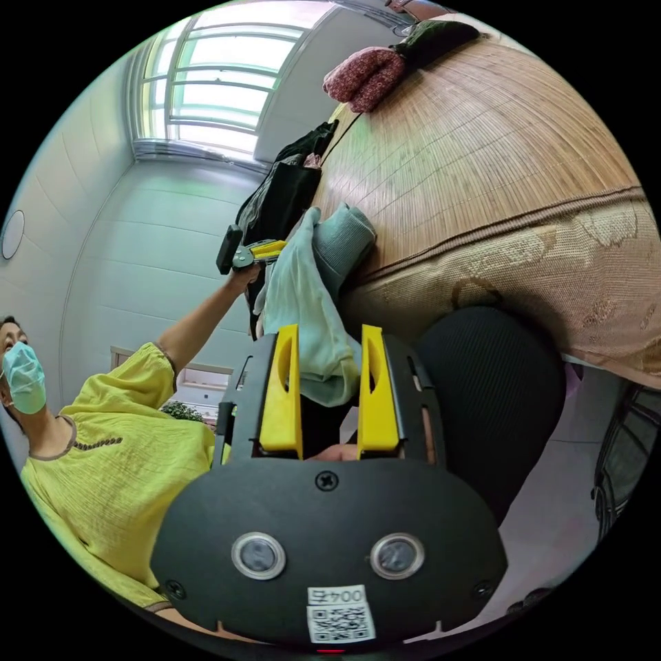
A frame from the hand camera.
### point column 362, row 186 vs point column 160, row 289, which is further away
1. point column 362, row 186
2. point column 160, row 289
2.

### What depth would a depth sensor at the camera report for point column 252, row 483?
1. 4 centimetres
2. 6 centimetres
1.

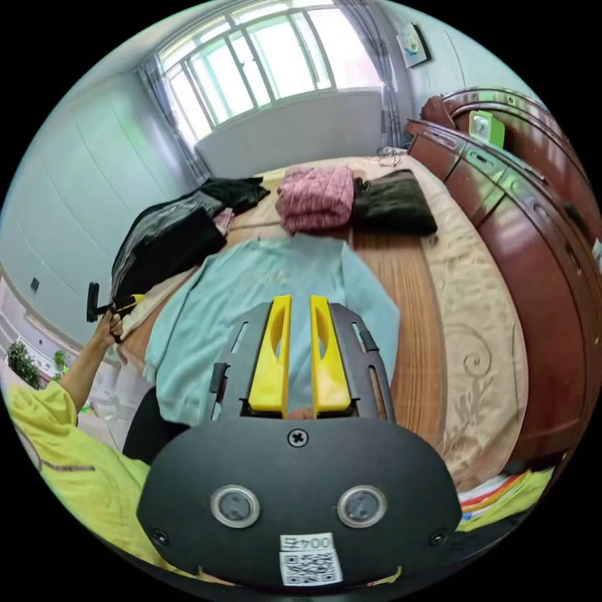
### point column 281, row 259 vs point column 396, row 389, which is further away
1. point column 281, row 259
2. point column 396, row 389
1.

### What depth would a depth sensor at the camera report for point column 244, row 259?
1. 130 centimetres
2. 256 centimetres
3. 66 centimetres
3.

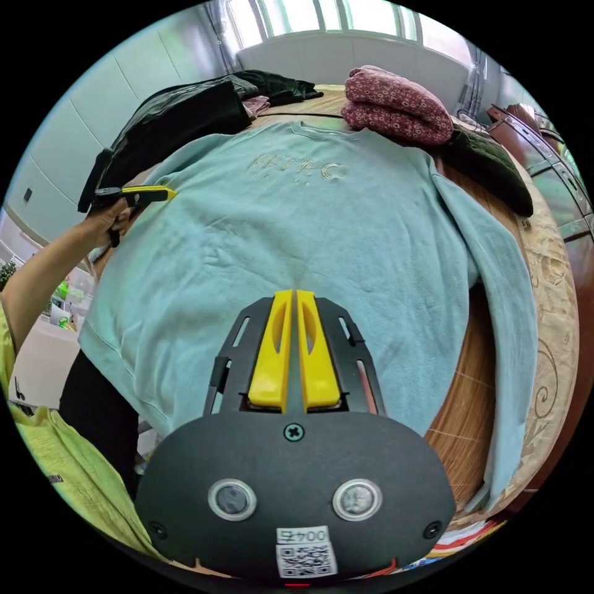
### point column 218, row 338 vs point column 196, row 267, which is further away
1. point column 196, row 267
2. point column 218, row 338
1.

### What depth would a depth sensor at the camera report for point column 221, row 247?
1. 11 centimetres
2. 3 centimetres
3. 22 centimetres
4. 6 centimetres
3.

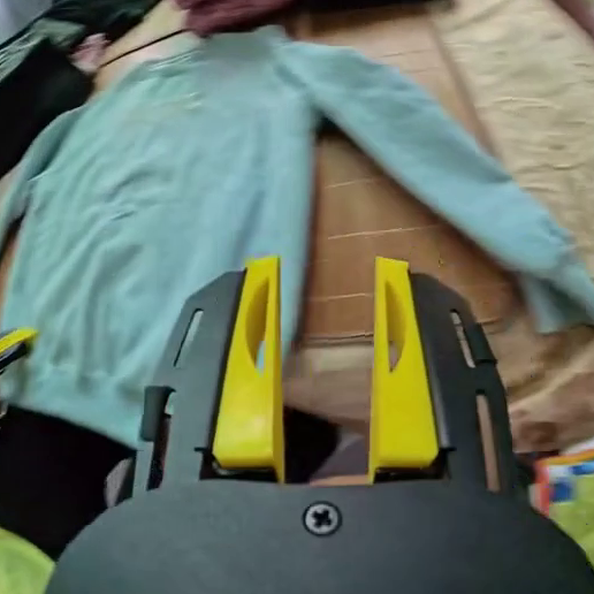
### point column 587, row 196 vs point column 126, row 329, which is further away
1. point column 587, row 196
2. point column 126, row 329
2.

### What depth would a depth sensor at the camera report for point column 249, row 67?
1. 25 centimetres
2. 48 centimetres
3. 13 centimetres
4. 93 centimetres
2.

